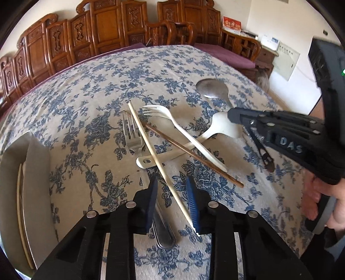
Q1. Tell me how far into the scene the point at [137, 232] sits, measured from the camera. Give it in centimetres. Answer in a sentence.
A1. The point at [137, 232] has a depth from the camera of 6.3 cm.

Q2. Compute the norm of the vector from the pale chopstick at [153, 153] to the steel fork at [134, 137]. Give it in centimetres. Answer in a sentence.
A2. A string stretched from the pale chopstick at [153, 153] to the steel fork at [134, 137] would measure 4.7 cm.

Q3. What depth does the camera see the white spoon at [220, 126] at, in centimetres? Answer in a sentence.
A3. The camera is separated from the white spoon at [220, 126] by 17.2 cm.

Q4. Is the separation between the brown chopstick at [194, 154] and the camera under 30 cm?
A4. yep

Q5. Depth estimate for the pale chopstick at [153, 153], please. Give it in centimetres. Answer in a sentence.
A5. The distance between the lens and the pale chopstick at [153, 153] is 14.9 cm.

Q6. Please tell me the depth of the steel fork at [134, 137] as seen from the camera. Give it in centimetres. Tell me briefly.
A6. The depth of the steel fork at [134, 137] is 17.7 cm.

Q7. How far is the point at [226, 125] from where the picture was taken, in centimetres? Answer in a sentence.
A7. Along the camera's viewing axis, the point at [226, 125] is 17.2 cm out.

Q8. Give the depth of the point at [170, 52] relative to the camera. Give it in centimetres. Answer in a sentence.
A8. The picture puts the point at [170, 52] at a depth of 41.6 cm.

